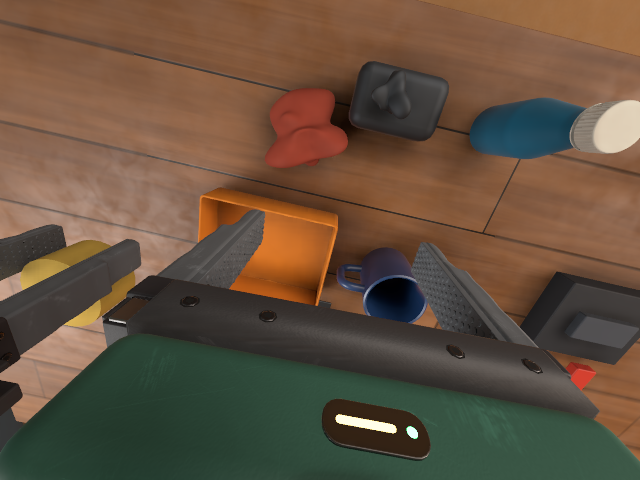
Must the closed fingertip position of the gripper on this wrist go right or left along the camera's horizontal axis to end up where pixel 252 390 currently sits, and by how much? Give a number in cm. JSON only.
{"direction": "left", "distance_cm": 2.7}

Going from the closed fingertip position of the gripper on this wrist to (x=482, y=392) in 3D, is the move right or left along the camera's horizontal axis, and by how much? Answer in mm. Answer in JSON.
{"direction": "right", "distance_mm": 23}

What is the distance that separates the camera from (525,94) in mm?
306

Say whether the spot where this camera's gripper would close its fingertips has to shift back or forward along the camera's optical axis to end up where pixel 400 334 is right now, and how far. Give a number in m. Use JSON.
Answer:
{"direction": "back", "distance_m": 0.115}

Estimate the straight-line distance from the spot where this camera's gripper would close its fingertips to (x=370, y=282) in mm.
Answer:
154

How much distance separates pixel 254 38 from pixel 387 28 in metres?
0.15

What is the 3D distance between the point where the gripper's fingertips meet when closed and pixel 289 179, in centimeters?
20.6

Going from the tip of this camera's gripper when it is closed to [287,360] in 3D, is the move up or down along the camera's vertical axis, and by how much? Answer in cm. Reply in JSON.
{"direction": "down", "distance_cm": 2.5}

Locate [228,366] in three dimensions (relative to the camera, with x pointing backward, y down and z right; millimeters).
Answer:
(-51, 25, -18)

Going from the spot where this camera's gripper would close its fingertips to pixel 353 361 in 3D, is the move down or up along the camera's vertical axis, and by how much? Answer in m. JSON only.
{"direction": "down", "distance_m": 0.027}

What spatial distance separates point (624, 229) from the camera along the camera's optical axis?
0.36 metres

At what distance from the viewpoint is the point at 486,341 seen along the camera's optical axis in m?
0.07

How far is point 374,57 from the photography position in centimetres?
30.2

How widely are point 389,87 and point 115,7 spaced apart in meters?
0.33

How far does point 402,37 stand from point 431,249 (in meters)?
0.27

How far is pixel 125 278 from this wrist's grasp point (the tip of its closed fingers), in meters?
0.18

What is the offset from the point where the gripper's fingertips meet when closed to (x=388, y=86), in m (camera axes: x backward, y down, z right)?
(-0.073, -0.155, 0.054)

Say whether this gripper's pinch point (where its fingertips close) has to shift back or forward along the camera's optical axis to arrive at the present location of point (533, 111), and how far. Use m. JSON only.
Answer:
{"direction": "forward", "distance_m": 0.045}

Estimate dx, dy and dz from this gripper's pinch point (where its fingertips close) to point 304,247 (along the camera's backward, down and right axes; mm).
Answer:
(-213, 10, -38)

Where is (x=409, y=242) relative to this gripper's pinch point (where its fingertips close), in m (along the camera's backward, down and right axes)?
(-0.202, 0.003, 0.120)
